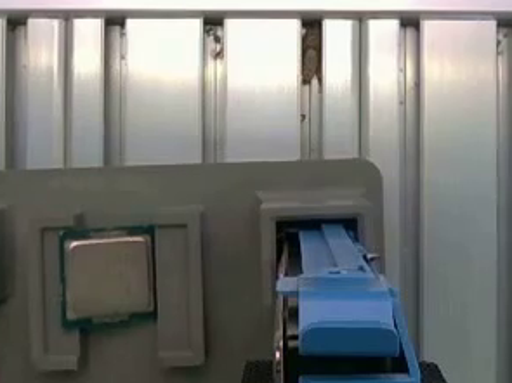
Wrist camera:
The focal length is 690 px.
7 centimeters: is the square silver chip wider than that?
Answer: no
